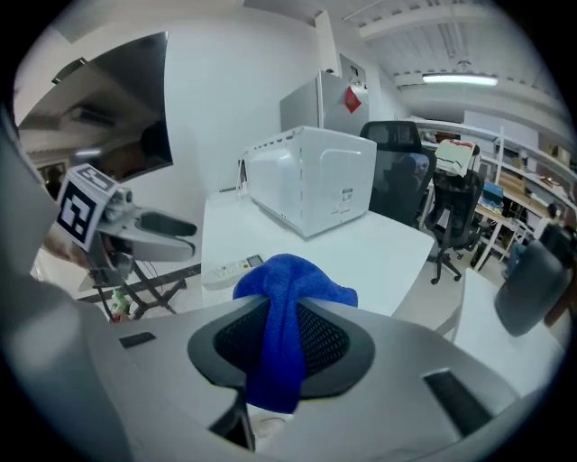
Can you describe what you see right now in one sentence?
A blue cloth is at my gripper in front of a white table with a white boxy appliance on it, in a room with office chairs, shelves and a wall-mounted screen.

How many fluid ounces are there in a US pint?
There are 16 US fluid ounces in a US pint.

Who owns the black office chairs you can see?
I can't tell from the image.

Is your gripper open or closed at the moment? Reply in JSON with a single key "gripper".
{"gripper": "closed"}

The remote near (231, 269) closer than 410 mm to the lens?
yes

Find the depth of the blue cloth near (286, 298). Tell me briefly.
Around 101 mm.

